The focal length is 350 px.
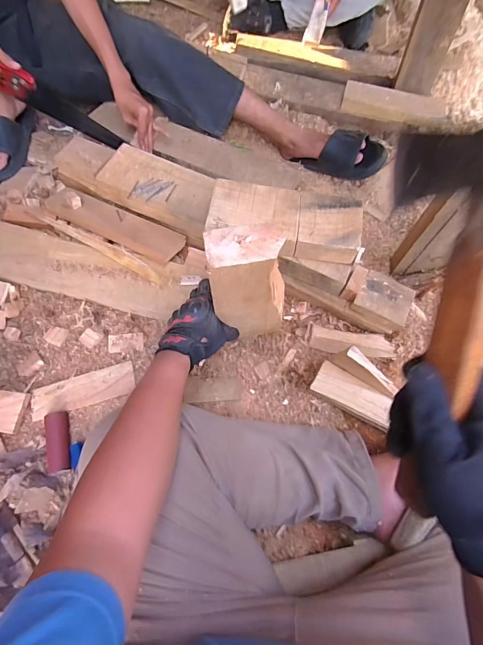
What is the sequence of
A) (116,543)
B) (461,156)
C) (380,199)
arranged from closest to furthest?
1. (461,156)
2. (116,543)
3. (380,199)

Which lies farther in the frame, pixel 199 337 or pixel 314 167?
pixel 314 167

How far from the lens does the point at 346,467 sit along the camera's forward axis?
0.56 metres

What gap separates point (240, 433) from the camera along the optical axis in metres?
0.54

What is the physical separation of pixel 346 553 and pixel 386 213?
0.78m

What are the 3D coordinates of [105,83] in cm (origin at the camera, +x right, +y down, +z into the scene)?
(-33.2, -57.9, 83.9)

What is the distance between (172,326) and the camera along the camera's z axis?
1.729 feet

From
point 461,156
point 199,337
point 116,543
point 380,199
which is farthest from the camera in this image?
point 380,199

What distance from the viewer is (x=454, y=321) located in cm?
24.7

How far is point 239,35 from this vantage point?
1.08m

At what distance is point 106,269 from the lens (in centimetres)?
72.1

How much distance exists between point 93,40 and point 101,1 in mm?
96

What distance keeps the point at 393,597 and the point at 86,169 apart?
947 millimetres

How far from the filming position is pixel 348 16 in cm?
118.1

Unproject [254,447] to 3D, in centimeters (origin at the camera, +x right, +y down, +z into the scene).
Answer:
(2.0, 19.1, 52.9)

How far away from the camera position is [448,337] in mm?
252

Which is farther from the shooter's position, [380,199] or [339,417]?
[380,199]

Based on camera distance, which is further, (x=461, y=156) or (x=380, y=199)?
(x=380, y=199)

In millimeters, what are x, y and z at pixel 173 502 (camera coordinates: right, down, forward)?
(-86, 227, 435)

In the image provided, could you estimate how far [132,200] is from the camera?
2.377ft

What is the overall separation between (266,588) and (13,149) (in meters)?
1.06

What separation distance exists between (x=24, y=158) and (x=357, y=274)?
0.87m

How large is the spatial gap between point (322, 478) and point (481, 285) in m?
0.41
